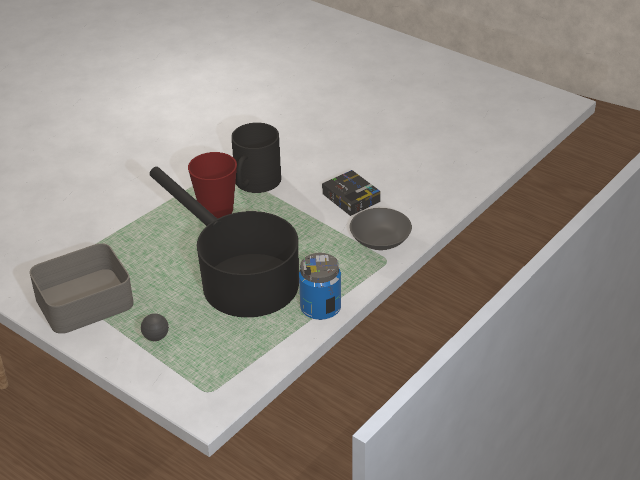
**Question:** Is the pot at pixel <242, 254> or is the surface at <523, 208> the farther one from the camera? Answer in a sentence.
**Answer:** The surface at <523, 208> is more distant.

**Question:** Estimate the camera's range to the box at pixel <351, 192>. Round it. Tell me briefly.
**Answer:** Close to 2.2 metres.

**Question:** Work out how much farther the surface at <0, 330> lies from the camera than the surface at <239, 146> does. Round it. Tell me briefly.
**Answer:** Just about 1.2 metres.

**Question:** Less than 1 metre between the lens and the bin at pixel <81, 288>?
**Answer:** no

